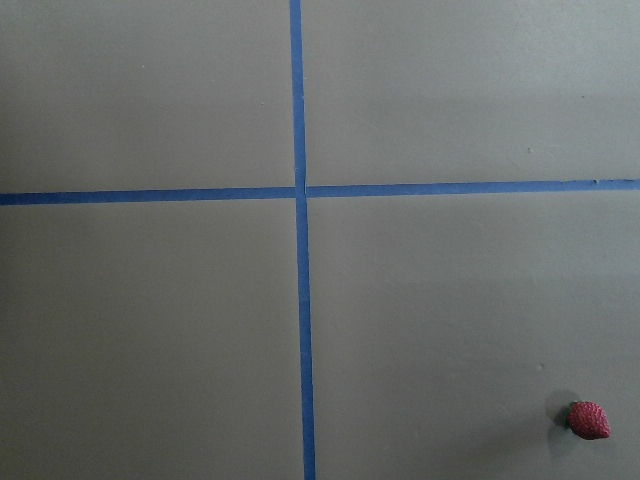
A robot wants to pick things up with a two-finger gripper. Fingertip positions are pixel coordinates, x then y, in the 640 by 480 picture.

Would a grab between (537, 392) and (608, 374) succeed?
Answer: No

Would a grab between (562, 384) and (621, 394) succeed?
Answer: No

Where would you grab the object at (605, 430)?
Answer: [[541, 411], [615, 414]]

